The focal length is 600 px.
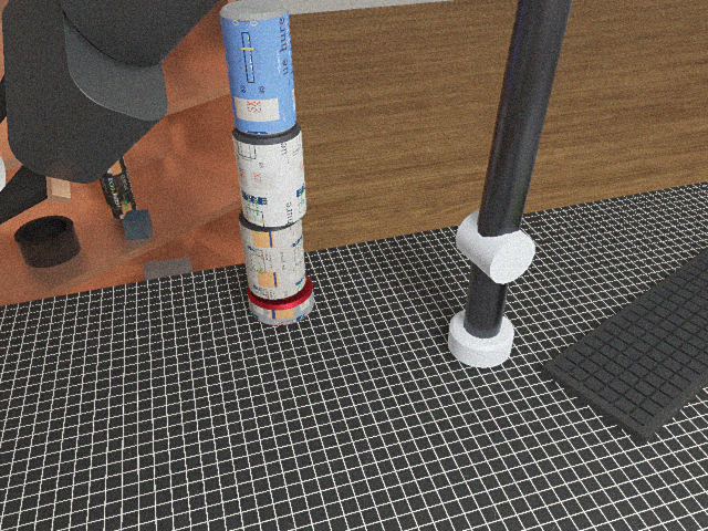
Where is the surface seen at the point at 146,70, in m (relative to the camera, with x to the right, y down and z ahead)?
(-0.100, -0.094, 0.290)

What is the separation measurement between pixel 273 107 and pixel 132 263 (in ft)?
3.233

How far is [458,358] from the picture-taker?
71.7 cm

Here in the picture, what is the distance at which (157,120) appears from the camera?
28.3 centimetres

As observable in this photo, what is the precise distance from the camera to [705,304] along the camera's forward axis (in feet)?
2.543

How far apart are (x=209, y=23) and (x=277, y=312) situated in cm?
64.3

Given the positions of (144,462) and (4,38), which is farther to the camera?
(144,462)

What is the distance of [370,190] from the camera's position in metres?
2.280

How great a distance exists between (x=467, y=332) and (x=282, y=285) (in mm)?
230

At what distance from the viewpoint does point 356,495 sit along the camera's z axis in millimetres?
580

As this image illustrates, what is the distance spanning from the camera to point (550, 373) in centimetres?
69.1

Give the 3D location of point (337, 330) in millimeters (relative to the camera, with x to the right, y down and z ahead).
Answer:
(-20, 82, 767)

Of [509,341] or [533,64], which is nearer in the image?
[533,64]

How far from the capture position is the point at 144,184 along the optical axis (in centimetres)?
131.6

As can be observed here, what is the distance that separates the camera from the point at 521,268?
2.102ft

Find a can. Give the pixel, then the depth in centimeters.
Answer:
(273, 259), 72.0 centimeters

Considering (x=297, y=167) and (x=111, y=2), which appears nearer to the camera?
(x=111, y=2)

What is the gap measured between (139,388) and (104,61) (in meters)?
0.498
